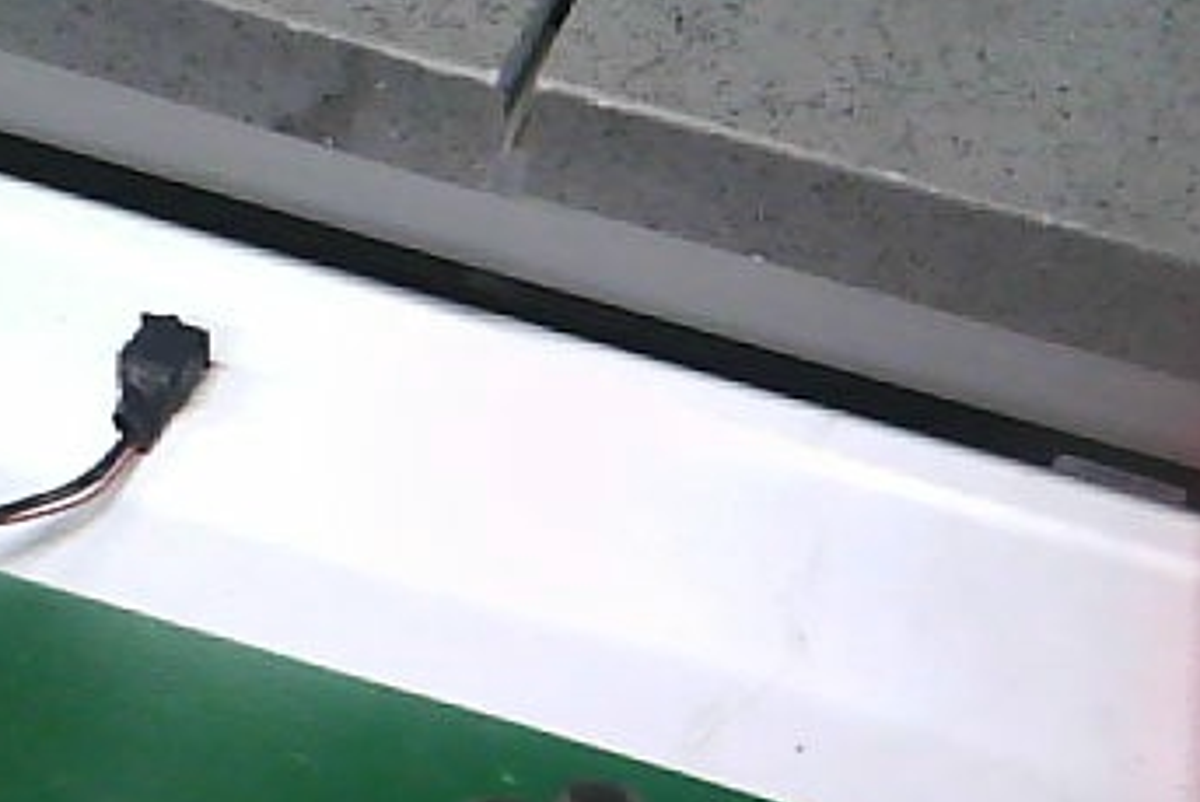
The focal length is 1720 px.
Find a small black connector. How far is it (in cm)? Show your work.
Location: (166, 362)
Edges: (121, 432), (186, 324)
Size in the image = sqrt((186 - 121)**2 + (432 - 324)**2) = 126 px
Actual size ~ 3.8 cm
Distance = focal length * actual size / size in the image = 1720 * 3.8 / 126 = 51.9 cm
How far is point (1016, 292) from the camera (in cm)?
45.2
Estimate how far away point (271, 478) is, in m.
0.477
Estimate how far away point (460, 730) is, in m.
0.351
